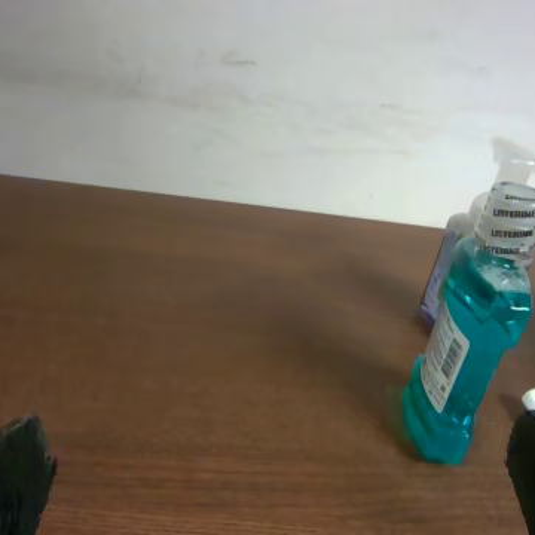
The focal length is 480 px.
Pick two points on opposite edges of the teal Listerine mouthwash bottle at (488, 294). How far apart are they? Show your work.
Actual size ≈ 17.7 cm
Opposite edges: (429, 460), (527, 186)
Size in pixels = √((527 - 429)² + (460 - 186)²) = 291 px
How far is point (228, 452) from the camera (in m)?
0.29
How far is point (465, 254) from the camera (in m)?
0.28
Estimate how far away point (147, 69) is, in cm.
54.7
